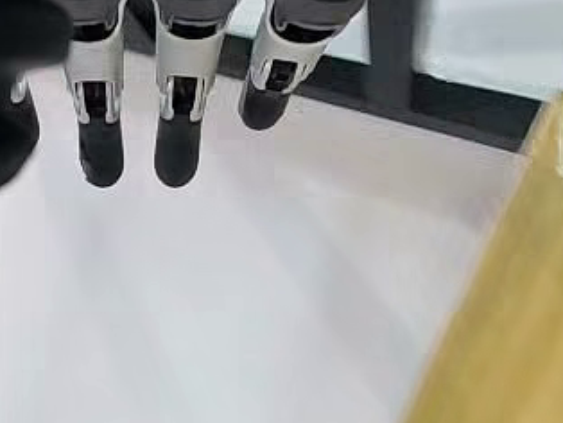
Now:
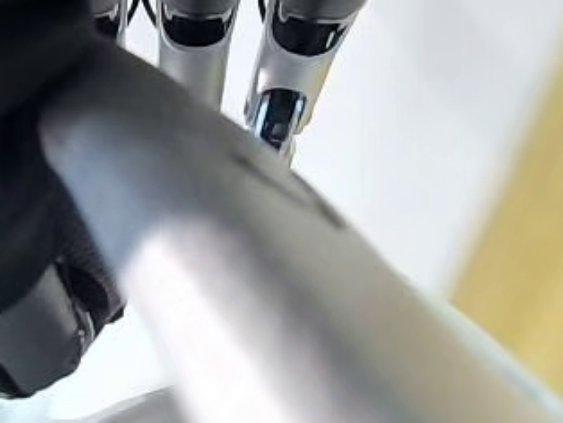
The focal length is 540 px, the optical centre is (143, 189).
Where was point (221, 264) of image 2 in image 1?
out of view
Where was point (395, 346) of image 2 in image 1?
out of view
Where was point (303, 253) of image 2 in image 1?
out of view
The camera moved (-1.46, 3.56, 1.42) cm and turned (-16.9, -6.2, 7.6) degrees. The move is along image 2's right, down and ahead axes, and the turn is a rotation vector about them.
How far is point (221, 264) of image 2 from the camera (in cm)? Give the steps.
Match in image 1: out of view, so can't triangulate
Depth ~ 6.1 cm
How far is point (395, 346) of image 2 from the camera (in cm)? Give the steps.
Match in image 1: out of view, so can't triangulate
Depth ~ 6.3 cm
